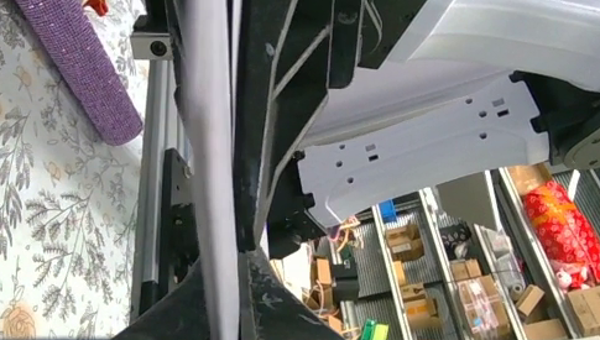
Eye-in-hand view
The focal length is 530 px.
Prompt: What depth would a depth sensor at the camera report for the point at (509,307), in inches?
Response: 148 inches

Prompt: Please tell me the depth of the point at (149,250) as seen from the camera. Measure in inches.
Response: 18 inches

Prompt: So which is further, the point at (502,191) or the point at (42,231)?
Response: the point at (502,191)

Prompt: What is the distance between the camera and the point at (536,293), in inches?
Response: 149 inches

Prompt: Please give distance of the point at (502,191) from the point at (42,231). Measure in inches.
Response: 174 inches

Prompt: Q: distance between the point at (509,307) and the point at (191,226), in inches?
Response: 145 inches

